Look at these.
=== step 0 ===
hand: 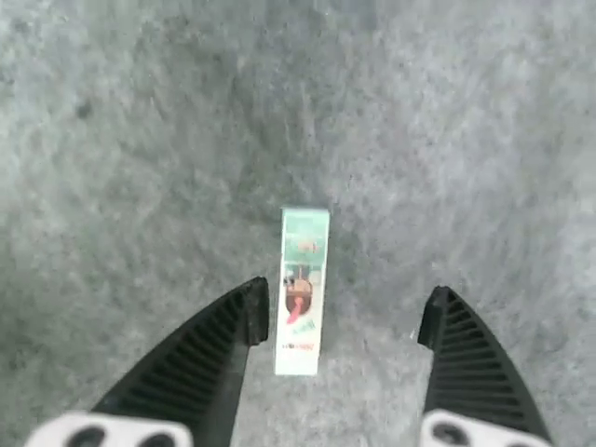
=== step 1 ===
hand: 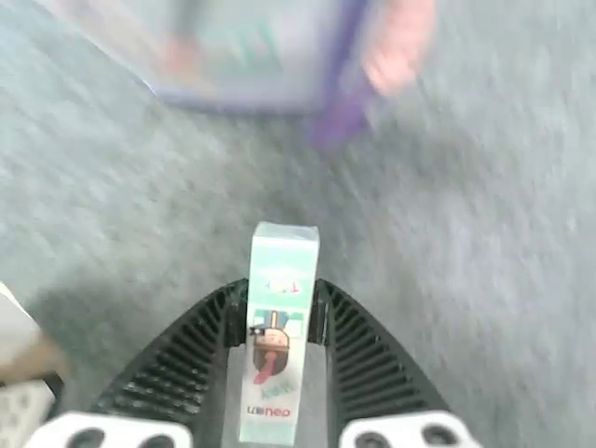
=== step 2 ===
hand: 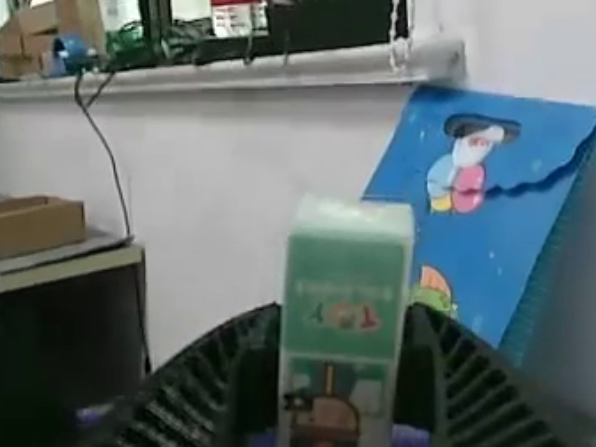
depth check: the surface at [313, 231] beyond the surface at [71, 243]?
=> No.
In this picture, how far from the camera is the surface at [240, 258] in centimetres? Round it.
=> 98 cm.
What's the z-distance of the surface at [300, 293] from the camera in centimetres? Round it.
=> 12 cm.
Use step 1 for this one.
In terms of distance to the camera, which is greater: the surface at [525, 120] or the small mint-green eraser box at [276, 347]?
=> The surface at [525, 120].
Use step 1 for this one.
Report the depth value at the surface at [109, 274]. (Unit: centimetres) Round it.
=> 25 cm.
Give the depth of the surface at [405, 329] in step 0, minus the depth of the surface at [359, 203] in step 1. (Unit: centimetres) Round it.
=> -10 cm.
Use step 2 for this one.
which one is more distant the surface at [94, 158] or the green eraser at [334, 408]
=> The surface at [94, 158].
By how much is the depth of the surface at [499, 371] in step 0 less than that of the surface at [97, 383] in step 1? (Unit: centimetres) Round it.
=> 14 cm.
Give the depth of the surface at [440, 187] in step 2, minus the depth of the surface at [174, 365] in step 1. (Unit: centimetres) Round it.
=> 45 cm.
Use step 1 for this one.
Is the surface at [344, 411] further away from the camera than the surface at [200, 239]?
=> No.
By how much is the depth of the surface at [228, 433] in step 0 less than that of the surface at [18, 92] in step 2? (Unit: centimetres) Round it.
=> 155 cm.
